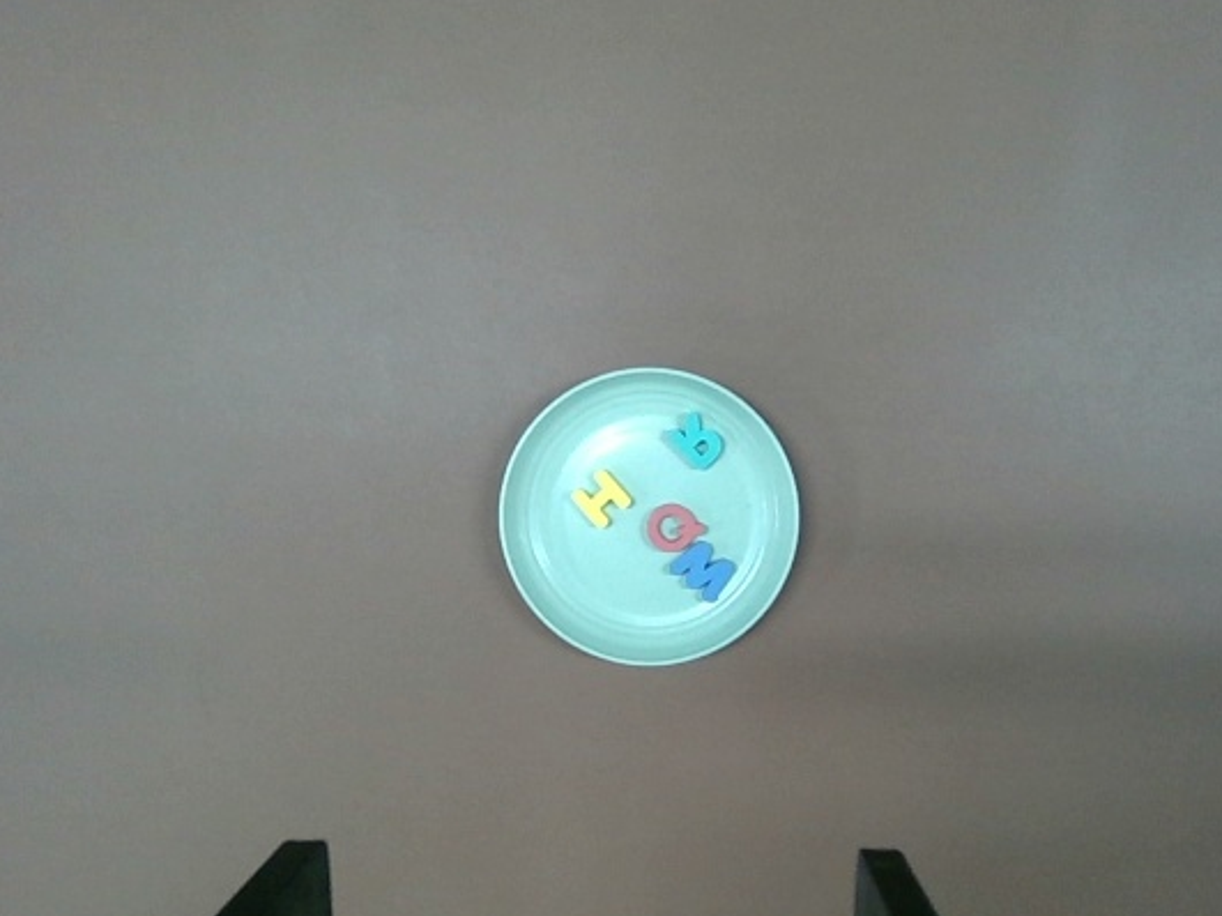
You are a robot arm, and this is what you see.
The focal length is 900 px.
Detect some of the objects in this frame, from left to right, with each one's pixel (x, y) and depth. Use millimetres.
- light green plate: [650, 516]; 613 mm
- blue letter M: [705, 574]; 613 mm

